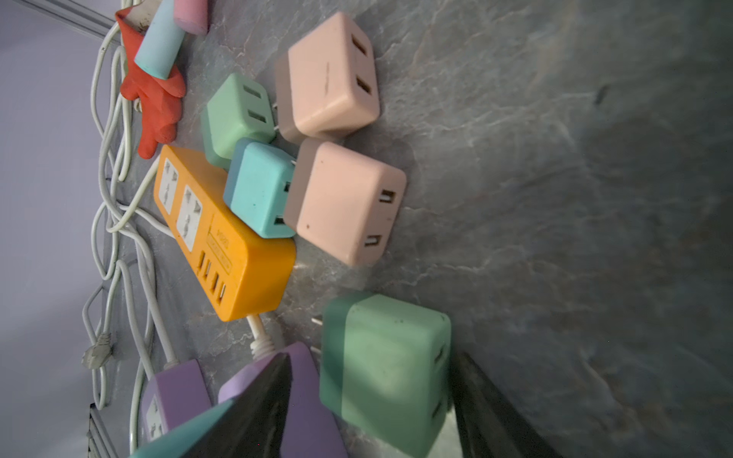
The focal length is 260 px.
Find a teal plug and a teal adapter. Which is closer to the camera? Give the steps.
Teal plug: at (260, 170), depth ≈ 13.4 cm
Teal adapter: at (385, 344), depth ≈ 8.7 cm
Depths: 8.7 < 13.4
Closer to the camera: teal adapter
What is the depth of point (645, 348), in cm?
6.9
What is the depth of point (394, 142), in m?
0.118
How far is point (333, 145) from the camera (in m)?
0.107
